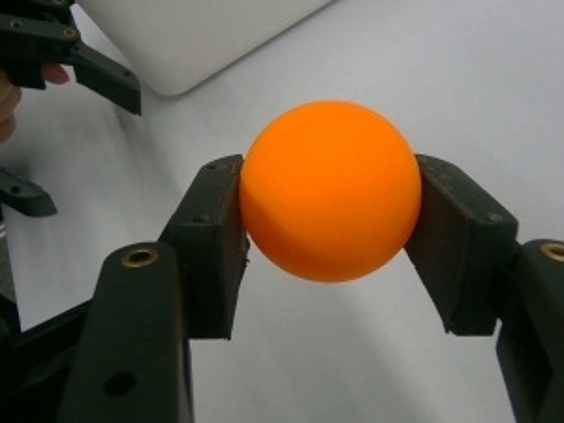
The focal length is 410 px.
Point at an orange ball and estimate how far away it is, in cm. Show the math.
Position in the image: (331, 183)
Opposite edges: (239, 191), (420, 191)
Size in pixels = 420 − 239 = 181 px
Physical size ≈ 4.1 cm
Distance = focal length × physical size / size in pixels = 410 × 4.1 / 181 = 9.3 cm
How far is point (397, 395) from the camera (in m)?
0.165
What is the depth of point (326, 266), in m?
0.089
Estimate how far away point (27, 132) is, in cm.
32.2
